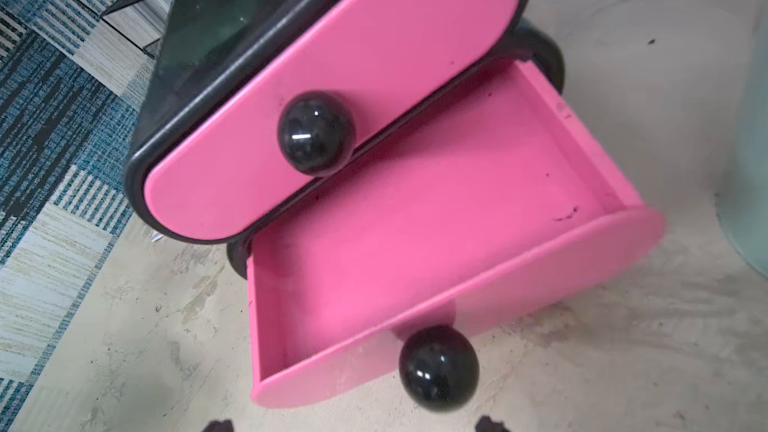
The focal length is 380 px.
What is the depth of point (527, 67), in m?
0.164
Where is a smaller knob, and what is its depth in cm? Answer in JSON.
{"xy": [317, 129], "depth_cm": 13.9}
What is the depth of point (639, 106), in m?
0.239
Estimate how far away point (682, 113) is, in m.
0.223
